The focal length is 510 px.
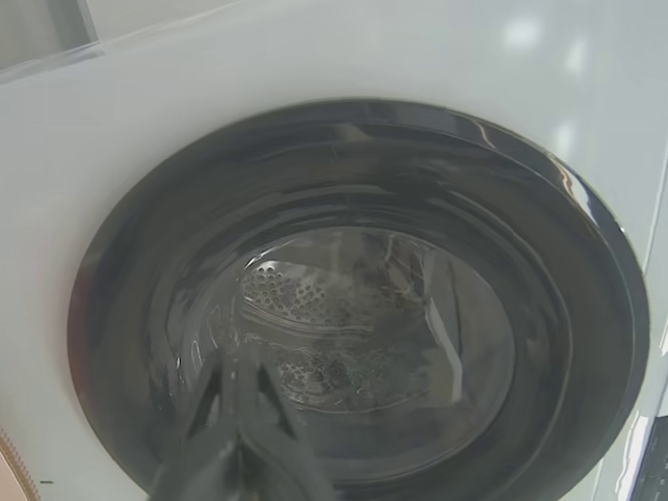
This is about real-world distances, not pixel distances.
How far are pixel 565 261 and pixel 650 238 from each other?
3.24 inches

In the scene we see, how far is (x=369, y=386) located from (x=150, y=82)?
0.331m

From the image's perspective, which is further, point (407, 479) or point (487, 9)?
point (407, 479)

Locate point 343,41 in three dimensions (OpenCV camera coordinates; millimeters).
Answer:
(5, -133, 351)

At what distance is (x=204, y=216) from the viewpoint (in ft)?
1.229

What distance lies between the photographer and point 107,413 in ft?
1.453

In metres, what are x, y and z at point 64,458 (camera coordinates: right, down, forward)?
(-0.316, 0.246, 0.538)

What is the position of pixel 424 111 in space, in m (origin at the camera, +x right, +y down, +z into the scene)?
(0.057, -0.088, 0.356)

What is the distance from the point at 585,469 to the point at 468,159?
11.55 inches

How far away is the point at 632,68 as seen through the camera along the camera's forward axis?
1.197ft

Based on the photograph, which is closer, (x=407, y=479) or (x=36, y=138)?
(x=36, y=138)

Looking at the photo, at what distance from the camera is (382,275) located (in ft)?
1.472

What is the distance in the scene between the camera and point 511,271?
0.402 m

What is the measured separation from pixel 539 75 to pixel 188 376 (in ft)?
1.161

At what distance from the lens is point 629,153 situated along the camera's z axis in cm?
38.8

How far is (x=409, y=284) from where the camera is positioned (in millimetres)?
449

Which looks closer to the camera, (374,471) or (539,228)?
(539,228)

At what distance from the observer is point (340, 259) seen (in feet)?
1.428

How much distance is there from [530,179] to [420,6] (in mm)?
128

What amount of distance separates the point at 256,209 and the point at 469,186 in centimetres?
14.6

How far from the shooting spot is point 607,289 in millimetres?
384
